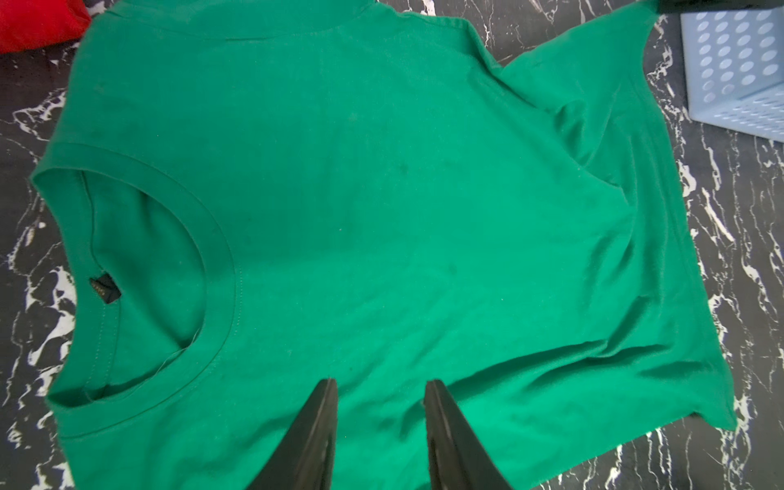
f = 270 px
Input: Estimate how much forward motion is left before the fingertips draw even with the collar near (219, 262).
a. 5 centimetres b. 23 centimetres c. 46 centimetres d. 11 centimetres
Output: d
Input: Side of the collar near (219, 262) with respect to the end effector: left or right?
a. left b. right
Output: a
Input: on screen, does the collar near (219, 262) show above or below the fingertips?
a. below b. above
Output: b
